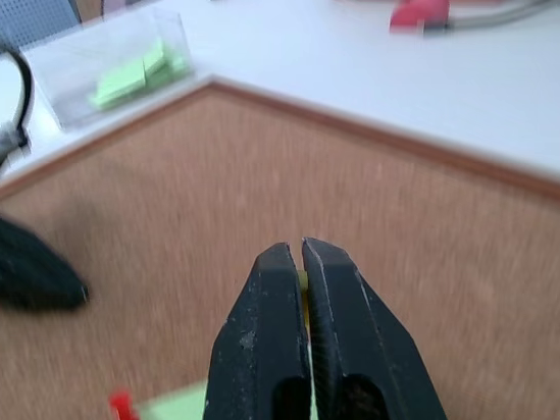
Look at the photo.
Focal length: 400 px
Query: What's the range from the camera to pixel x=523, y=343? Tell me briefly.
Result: Measured from the camera, pixel x=523, y=343 is 5.3 inches away.
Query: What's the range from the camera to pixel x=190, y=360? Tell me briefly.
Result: Measured from the camera, pixel x=190, y=360 is 5.7 inches away.
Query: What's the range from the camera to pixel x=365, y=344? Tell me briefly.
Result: Measured from the camera, pixel x=365, y=344 is 2.5 inches away.
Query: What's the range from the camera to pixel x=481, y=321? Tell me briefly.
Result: Measured from the camera, pixel x=481, y=321 is 5.5 inches away.
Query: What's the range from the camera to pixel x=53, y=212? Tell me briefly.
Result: Measured from the camera, pixel x=53, y=212 is 9.1 inches away.
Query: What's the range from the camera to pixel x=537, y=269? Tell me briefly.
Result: Measured from the camera, pixel x=537, y=269 is 6.1 inches away.
